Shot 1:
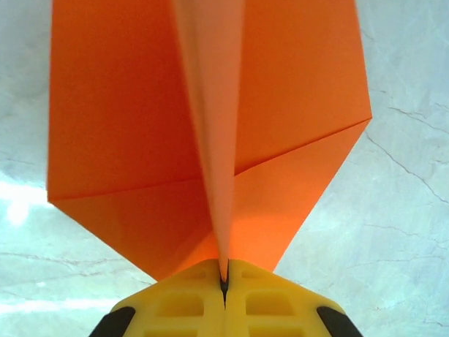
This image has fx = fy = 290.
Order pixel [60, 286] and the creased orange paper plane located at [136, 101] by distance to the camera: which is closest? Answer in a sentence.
It looks like the creased orange paper plane located at [136, 101] is nearer.
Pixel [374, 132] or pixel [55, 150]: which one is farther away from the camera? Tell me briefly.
pixel [374, 132]
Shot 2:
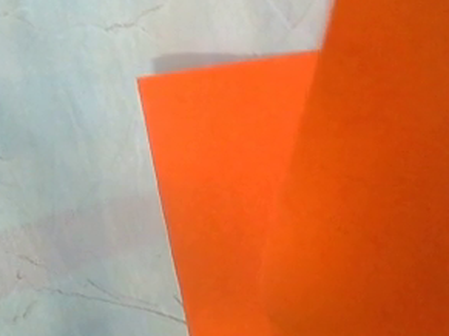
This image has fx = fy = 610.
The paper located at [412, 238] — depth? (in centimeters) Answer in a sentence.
The depth is 6.1 centimeters.
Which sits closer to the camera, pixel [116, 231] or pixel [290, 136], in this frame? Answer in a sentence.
Pixel [290, 136] is closer.
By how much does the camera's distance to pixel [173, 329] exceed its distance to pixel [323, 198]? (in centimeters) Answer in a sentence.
That's about 5.0 centimeters.
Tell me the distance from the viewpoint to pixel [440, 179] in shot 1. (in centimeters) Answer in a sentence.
Pixel [440, 179] in shot 1 sits about 16.0 centimeters away.
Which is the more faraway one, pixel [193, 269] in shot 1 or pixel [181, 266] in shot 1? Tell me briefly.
Farther: pixel [181, 266] in shot 1
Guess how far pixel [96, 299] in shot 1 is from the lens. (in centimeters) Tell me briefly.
About 11.6 centimeters.
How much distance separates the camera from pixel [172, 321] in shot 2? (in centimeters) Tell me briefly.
Roughly 11.5 centimeters.
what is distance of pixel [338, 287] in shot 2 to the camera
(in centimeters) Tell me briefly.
Close to 6.8 centimeters.
